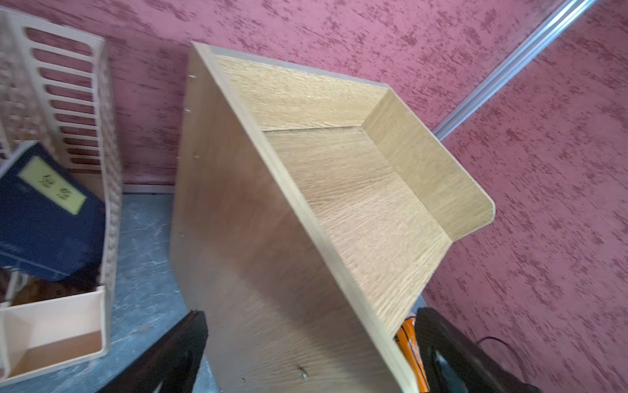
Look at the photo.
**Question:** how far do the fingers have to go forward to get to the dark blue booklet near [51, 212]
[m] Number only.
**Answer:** 0.193

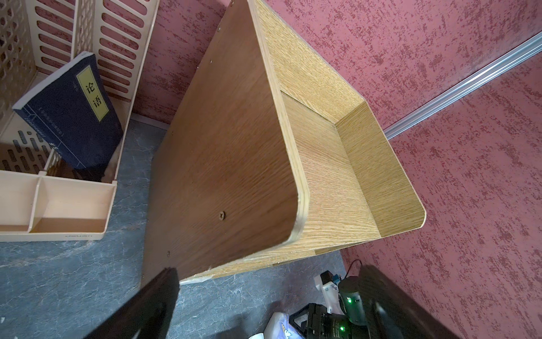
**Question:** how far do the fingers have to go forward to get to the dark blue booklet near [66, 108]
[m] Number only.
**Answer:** 0.223

